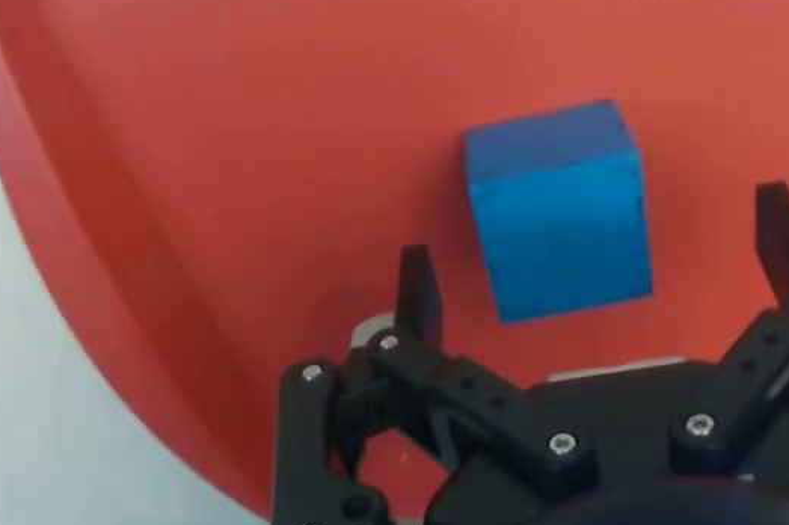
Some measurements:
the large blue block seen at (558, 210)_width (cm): 5
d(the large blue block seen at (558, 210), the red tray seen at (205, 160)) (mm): 125
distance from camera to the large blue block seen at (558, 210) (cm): 26
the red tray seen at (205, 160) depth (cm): 31
